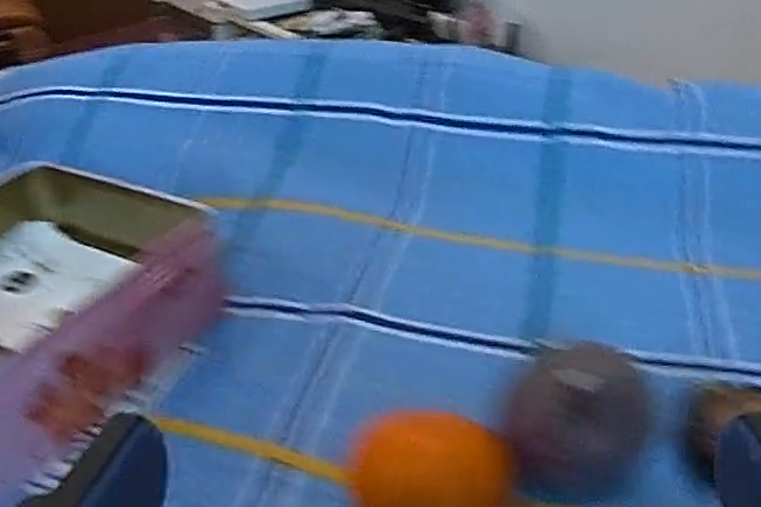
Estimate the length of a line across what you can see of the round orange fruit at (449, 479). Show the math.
True size ≈ 4.6 cm
Edges: (353, 450), (508, 497)
Size in the image = sqrt((508 - 353)^2 + (497 - 450)^2) = 162 px
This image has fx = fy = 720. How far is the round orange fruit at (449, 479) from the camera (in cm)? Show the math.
Depth = focal length * true size / size in the image = 720 * 4.6 / 162 = 20.4 cm
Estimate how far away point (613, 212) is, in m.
0.368
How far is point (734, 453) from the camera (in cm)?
10.1
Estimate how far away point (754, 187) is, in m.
0.356
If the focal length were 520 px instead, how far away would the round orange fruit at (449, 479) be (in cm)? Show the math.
Depth = focal length * true size / size in the image = 520 * 4.6 / 162 = 14.8 cm
